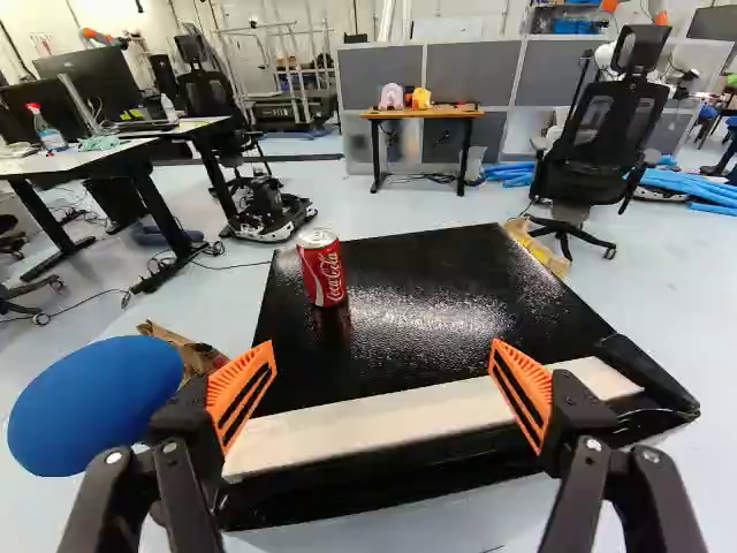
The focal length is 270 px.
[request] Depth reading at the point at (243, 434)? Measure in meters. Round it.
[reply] 0.27
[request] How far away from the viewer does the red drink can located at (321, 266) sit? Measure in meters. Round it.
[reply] 0.37
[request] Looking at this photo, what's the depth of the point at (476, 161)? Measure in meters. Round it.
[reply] 2.81
